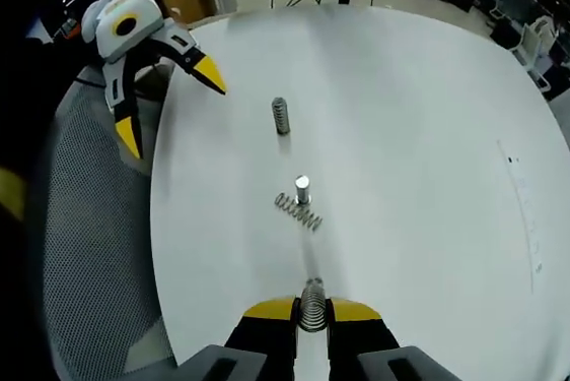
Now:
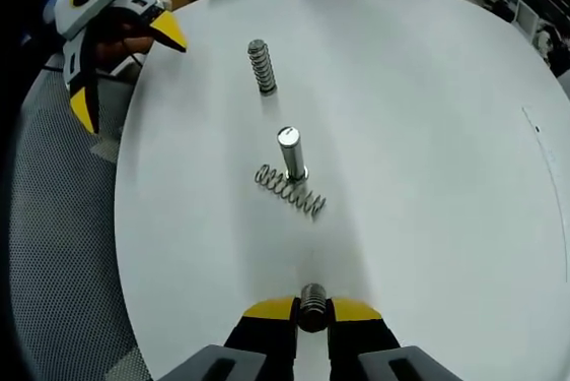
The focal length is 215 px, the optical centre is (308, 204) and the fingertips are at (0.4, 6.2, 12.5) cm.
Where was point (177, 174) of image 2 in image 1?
[210, 193]
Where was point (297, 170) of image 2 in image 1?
[304, 198]
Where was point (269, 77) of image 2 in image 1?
[285, 124]
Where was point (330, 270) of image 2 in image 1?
[325, 275]
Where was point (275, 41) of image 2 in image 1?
[287, 81]
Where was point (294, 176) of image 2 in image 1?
[302, 201]
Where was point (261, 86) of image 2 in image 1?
[278, 129]
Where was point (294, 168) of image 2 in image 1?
[303, 197]
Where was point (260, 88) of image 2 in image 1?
[277, 130]
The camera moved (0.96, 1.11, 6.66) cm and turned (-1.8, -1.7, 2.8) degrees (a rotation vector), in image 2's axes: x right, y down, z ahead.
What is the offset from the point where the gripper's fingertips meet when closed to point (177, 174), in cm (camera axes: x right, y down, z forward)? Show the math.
Same point in image 1: (210, 193)
Lens distortion: too large to triangulate
Depth ~ 16.4 cm
Right of the camera ~ -11.5 cm
Down from the camera ~ -2.7 cm
Offset = (right, down, depth) - fingertips = (-11.5, -2.7, 16.4) - (0.4, 6.2, 12.5) = (-11.9, -8.9, 3.9) cm
Would closing now pinch that exact spot? no
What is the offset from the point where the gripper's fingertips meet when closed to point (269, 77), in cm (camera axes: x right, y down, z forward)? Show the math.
Same point in image 1: (285, 124)
Lens distortion: too large to triangulate
Depth ~ 15.9 cm
Right of the camera ~ -3.3 cm
Down from the camera ~ -10.9 cm
Offset = (right, down, depth) - fingertips = (-3.3, -10.9, 15.9) - (0.4, 6.2, 12.5) = (-3.7, -17.1, 3.4) cm
Would closing now pinch that exact spot? no
